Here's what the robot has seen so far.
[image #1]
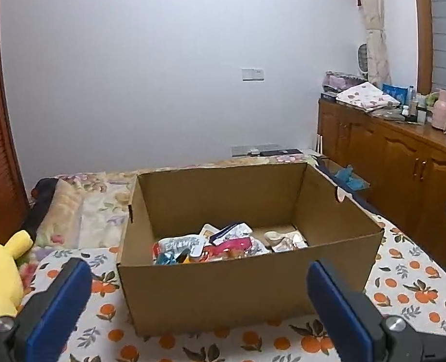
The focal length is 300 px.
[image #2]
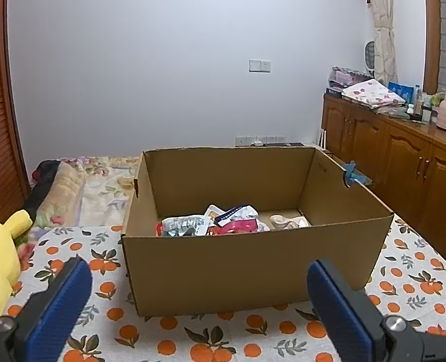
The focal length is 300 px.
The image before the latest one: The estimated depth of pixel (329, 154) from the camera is 8 feet.
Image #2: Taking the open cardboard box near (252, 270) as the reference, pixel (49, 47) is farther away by 5 feet.
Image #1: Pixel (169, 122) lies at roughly 7 feet from the camera.
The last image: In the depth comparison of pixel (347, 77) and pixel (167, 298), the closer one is pixel (167, 298).
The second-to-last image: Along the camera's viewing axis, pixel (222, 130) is 8 feet out.
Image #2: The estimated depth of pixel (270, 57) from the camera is 7 feet.
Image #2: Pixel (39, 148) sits 7 feet from the camera.
